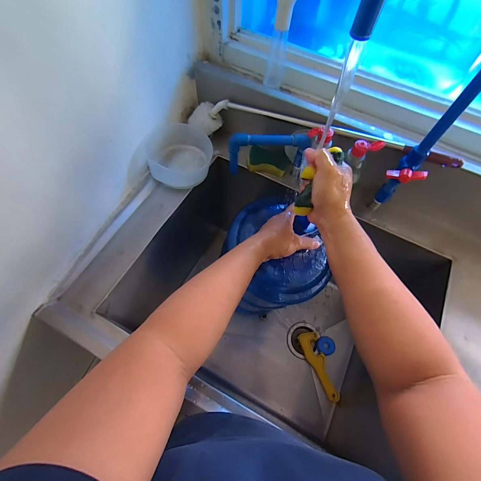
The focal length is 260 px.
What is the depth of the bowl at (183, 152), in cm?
62.5
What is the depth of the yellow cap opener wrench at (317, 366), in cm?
81.7
